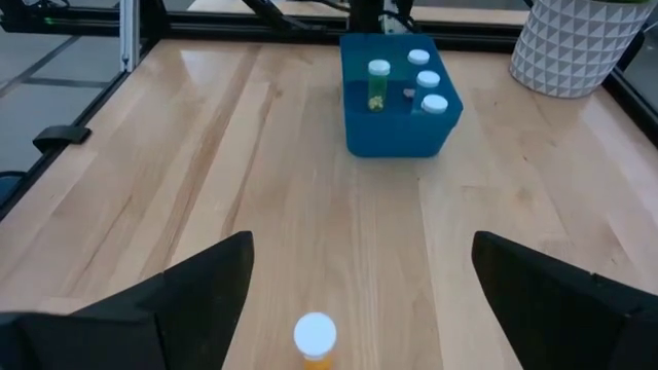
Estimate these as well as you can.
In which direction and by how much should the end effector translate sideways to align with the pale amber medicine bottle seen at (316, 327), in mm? 20 millimeters left
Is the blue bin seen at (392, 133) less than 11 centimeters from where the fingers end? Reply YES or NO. NO
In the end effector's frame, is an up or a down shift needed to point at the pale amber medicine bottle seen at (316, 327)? down
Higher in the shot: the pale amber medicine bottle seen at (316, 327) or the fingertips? the fingertips
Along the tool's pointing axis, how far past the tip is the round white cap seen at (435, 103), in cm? about 26.7 centimeters
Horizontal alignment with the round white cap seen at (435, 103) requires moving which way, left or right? right
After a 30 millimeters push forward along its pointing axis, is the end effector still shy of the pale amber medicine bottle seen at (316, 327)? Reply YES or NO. YES
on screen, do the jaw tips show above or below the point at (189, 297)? above
